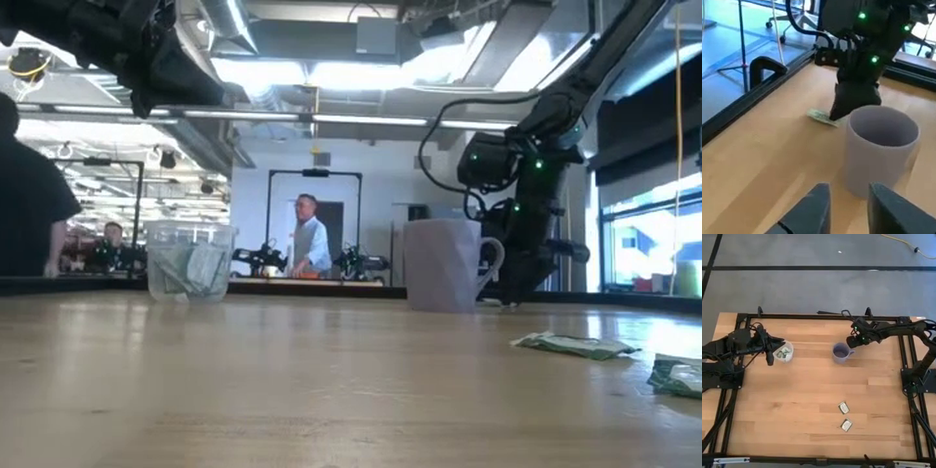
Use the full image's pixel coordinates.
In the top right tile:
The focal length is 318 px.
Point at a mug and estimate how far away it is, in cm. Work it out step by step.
Location: (879, 148)
Edge pixels: (844, 149), (914, 155)
Size in pixels = √((914 − 844)² + (155 − 149)²) = 70 px
True size ≈ 8.5 cm
Distance from the camera = focal length × true size ÷ size in pixels = 318 × 8.5 ÷ 70 = 38.6 cm
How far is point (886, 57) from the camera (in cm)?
45.4
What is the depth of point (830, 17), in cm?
43.2
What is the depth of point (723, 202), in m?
0.398
